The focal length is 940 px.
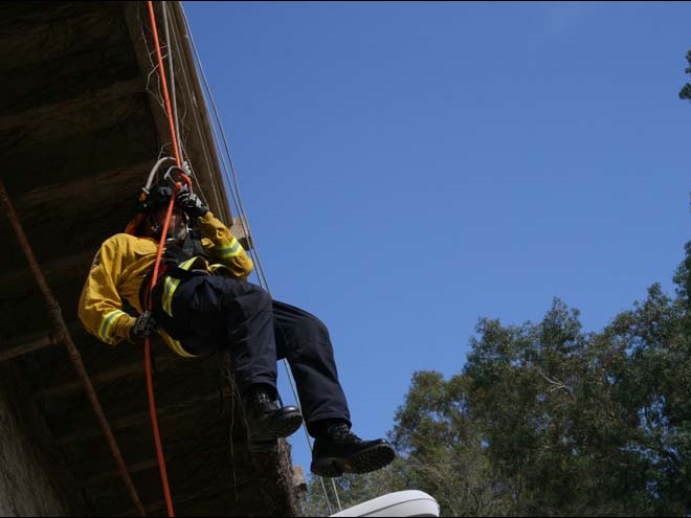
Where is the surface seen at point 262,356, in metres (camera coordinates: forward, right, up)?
(4.16, -0.37, -0.43)

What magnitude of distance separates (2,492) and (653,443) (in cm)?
534

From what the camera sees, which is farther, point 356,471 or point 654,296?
point 654,296

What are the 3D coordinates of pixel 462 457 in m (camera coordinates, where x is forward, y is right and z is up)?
(15.36, 1.91, -3.25)

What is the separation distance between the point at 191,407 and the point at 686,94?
163 inches

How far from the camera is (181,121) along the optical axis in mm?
5460

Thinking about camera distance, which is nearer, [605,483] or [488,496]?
[605,483]

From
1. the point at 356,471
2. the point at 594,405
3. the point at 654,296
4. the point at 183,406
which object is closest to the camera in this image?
the point at 356,471

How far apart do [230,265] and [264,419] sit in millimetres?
1083

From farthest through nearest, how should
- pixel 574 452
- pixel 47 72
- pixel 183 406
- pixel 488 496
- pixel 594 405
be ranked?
pixel 488 496
pixel 574 452
pixel 594 405
pixel 183 406
pixel 47 72

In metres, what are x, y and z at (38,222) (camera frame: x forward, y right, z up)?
(5.69, -1.86, 0.22)

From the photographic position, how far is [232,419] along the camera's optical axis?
6784 millimetres

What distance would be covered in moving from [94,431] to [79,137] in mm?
2319

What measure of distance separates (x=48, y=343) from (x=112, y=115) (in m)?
1.42

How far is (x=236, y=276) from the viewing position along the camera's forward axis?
4.84 metres

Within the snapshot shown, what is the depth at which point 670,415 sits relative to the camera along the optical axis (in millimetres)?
7093

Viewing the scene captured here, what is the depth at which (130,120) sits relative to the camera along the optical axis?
5479 millimetres

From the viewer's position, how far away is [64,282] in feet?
19.7

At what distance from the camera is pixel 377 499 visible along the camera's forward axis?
112 inches

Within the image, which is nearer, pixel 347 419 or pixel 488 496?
pixel 347 419

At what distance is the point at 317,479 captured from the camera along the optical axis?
37.6ft

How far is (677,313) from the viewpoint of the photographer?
6.88 meters

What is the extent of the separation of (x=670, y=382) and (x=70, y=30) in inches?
187
